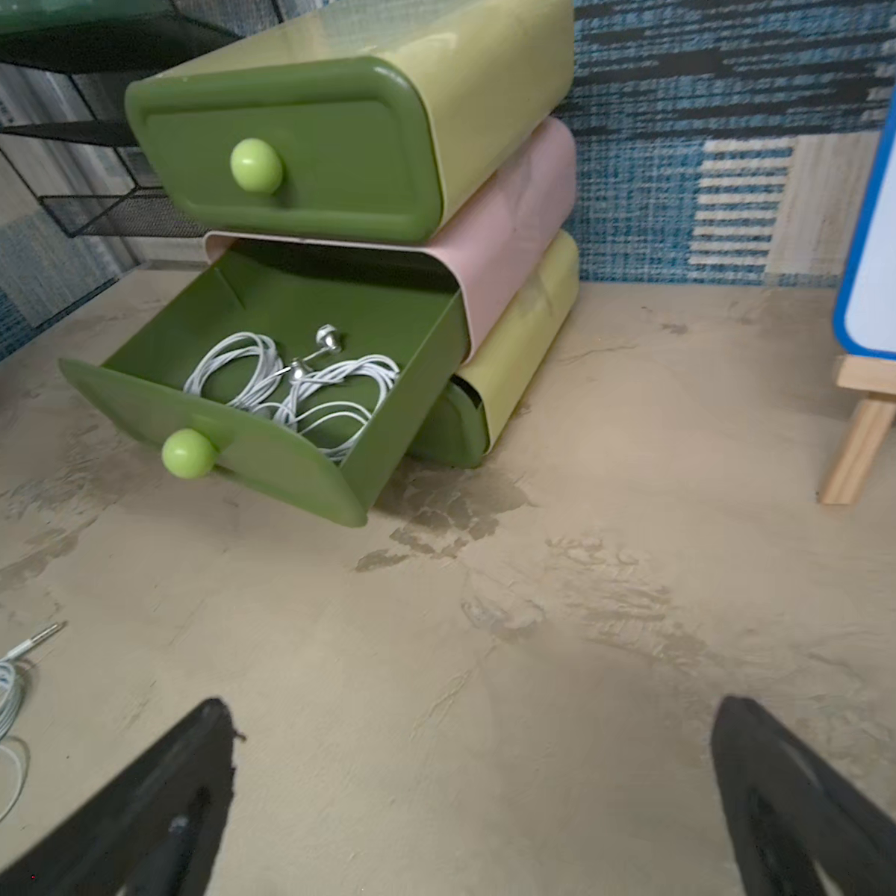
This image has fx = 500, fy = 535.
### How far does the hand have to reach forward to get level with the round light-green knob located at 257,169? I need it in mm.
Approximately 224 mm.

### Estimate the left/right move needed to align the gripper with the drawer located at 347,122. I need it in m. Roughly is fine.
0.06 m left.

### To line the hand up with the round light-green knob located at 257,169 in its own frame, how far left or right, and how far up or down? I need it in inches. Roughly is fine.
4 in left / 4 in up.

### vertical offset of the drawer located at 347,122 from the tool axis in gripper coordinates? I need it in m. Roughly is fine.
0.11 m up.

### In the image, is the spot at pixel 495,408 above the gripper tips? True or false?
True.

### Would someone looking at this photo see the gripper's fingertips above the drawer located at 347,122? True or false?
False.

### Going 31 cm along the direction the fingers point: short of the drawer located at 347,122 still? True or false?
False.

